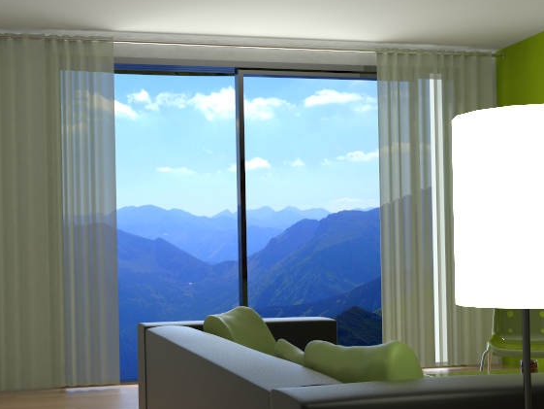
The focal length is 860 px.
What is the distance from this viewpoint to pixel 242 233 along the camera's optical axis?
22.2 feet

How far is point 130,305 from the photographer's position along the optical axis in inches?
495

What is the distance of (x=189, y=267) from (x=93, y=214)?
6.66 m

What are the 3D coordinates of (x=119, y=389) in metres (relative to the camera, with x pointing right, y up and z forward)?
(-1.11, -1.35, 6.17)

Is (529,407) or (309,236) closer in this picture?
(529,407)

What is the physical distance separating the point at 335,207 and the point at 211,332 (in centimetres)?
923

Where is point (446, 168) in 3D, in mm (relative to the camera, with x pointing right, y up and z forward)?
(1415, 287, 7145)

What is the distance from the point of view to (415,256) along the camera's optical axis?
705 cm

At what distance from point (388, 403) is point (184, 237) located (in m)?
11.0

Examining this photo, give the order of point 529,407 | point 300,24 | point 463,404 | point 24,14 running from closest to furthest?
point 529,407, point 463,404, point 24,14, point 300,24

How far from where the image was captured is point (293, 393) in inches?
80.7

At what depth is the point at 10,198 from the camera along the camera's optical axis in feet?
20.0

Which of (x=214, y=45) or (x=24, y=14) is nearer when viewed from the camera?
(x=24, y=14)

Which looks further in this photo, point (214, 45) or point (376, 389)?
point (214, 45)

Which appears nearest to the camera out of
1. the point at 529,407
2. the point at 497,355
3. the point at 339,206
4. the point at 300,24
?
the point at 529,407

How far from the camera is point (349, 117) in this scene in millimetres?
13127

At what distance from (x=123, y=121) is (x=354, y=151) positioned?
3.48 metres

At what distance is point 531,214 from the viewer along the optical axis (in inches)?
67.3

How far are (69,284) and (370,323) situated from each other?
7449 millimetres

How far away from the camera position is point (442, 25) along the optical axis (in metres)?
6.58

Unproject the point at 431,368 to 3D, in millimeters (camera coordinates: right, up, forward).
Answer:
(1303, -1348, 7105)

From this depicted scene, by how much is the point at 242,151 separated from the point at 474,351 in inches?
99.4

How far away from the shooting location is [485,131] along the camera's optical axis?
5.77 feet
